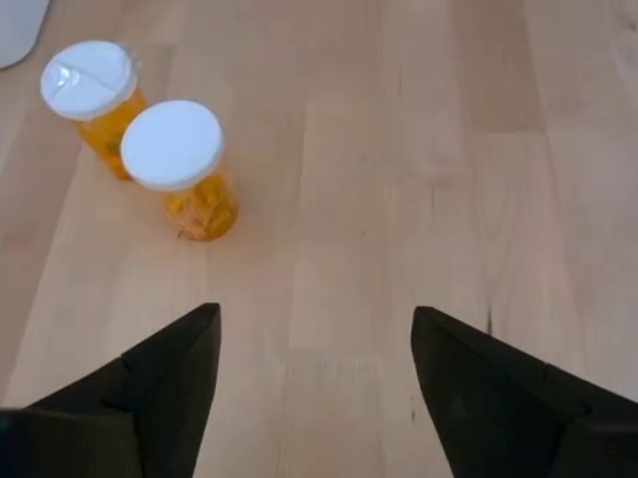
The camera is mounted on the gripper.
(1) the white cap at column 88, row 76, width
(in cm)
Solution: ~4.5cm
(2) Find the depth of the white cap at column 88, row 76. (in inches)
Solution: ~8.5in
